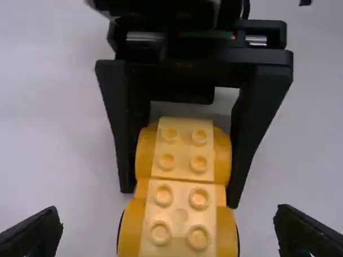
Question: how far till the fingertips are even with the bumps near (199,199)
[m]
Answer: Close to 0.014m.

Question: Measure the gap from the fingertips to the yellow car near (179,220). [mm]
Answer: My estimate: 10mm.

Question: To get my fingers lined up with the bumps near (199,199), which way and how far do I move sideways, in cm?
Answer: It comes to 1.6cm to the right.

